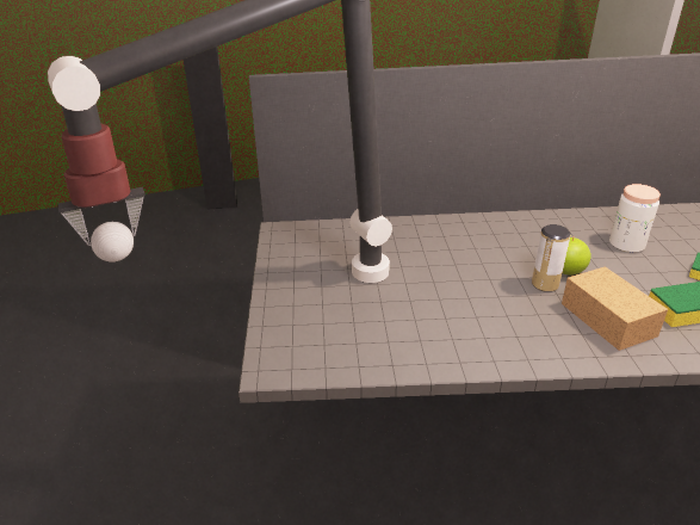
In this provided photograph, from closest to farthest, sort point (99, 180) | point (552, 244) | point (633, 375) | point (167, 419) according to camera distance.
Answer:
point (99, 180) < point (633, 375) < point (552, 244) < point (167, 419)

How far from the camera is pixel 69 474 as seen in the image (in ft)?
5.488

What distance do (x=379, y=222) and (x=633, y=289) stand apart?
1.589ft

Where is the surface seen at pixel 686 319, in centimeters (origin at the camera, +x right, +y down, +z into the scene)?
(61.6, 10.1, 109.6)

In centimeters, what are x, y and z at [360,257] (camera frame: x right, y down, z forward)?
(2.1, -1.3, 121.2)

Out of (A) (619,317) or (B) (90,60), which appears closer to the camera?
(B) (90,60)

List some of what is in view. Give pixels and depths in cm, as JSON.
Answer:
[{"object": "jar", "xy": [635, 217], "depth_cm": 125.5}, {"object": "ball", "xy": [112, 241], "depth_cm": 87.2}, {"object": "sponge", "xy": [691, 303], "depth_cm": 109.9}]

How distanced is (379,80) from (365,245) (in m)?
0.485

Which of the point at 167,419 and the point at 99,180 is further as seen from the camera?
the point at 167,419

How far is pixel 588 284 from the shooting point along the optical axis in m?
1.104

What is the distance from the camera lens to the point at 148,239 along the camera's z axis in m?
2.751

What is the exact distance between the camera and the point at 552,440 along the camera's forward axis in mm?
1792

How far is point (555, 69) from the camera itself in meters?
1.433

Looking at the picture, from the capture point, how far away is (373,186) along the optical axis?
1100 mm

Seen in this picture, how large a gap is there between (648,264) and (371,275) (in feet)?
1.971

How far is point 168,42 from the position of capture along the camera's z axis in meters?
0.775

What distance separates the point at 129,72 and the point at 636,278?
1061 millimetres

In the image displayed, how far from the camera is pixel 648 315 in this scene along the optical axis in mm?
1030
